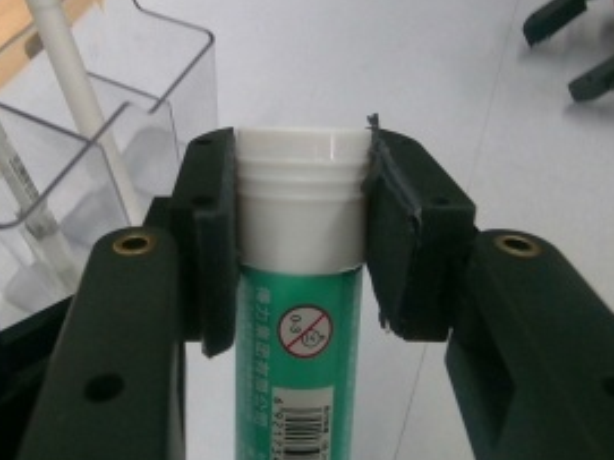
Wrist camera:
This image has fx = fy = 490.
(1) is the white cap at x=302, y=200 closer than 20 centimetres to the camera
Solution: Yes.
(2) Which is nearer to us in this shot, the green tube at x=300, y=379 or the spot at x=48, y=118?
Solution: The green tube at x=300, y=379.
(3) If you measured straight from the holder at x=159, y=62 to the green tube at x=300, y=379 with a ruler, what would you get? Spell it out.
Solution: Nineteen centimetres.
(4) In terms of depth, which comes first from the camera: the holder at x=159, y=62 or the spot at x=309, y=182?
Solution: The spot at x=309, y=182.
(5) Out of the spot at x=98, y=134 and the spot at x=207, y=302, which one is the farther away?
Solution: The spot at x=98, y=134.
